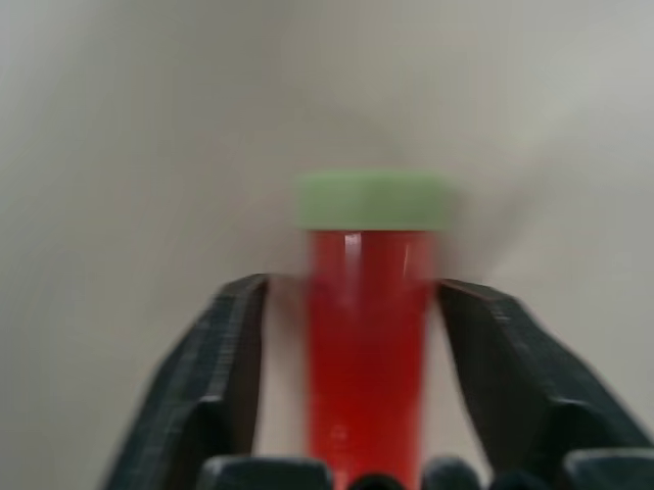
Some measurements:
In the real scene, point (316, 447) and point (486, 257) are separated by 6 centimeters, point to point.
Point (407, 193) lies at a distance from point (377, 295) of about 2 centimeters.
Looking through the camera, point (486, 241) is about 11 centimeters away.
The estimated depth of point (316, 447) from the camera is 10 centimeters.
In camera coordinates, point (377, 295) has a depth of 9 centimeters.
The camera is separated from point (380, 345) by 9 centimeters.
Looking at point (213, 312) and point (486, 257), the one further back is point (486, 257).
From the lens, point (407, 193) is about 9 centimeters away.
